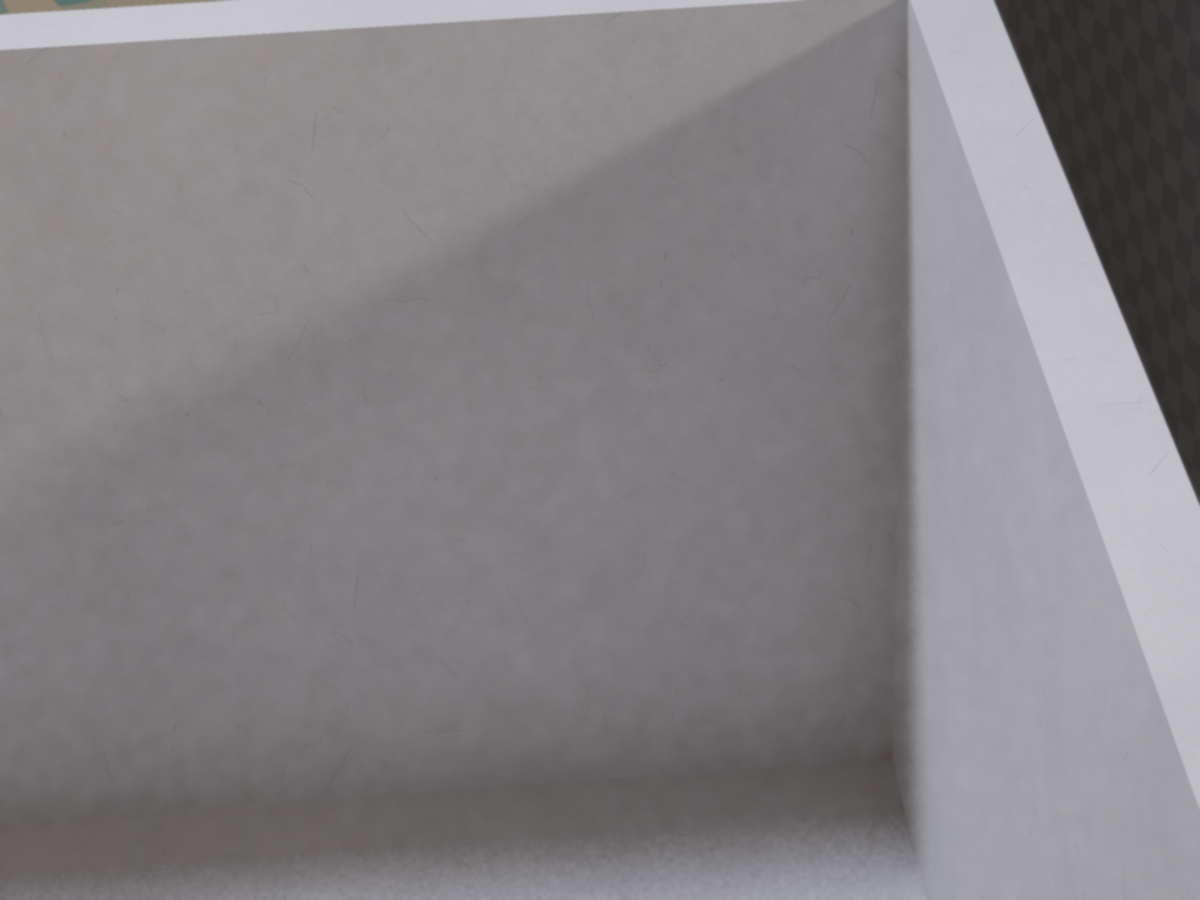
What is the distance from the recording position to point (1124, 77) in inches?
51.18

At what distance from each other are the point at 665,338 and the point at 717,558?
0.165 ft

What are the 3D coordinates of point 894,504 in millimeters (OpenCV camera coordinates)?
(56, 10, 616)

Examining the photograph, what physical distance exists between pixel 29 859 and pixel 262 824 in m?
0.045

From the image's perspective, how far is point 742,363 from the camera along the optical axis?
0.596 meters

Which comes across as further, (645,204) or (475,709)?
(475,709)

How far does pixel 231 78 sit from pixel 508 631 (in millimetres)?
128

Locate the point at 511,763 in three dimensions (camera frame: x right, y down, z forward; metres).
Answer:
(-0.018, 0.062, 0.643)

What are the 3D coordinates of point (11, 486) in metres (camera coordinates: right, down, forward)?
(-0.108, 0.007, 0.599)

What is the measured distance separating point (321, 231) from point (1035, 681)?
166mm

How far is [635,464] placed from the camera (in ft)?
1.990

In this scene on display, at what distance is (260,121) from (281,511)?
3.20 inches

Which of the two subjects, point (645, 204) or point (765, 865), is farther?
point (765, 865)

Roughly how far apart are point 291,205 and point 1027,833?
175 millimetres

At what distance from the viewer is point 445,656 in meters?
0.628

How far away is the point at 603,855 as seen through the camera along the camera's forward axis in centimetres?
62.7

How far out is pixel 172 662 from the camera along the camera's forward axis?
2.046 ft

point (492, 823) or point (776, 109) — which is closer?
point (776, 109)

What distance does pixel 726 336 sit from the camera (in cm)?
59.3

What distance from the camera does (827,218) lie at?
581 mm

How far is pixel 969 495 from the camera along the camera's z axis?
52.8cm
